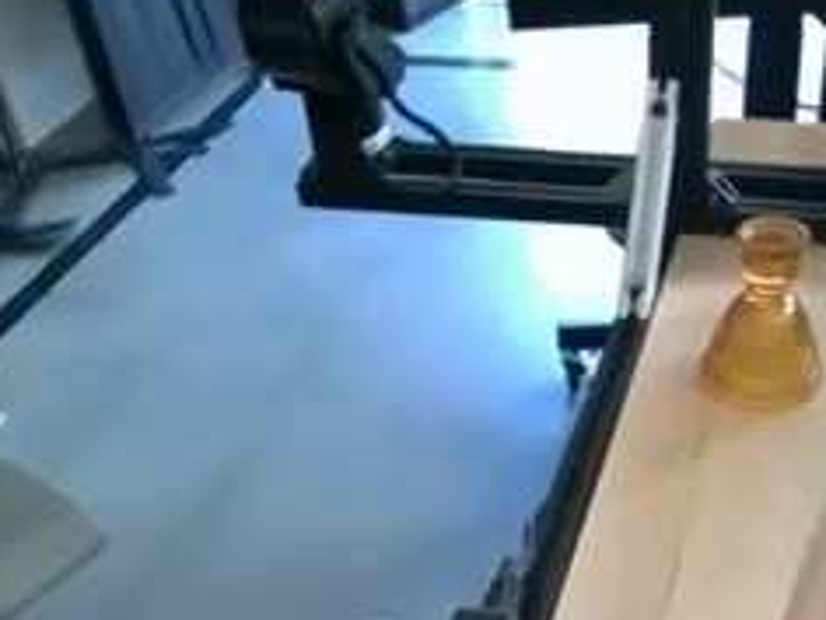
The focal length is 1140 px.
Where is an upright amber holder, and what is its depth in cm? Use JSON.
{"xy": [761, 317], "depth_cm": 62.6}
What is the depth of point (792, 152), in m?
0.848
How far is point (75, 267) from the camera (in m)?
2.671
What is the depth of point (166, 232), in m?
2.771
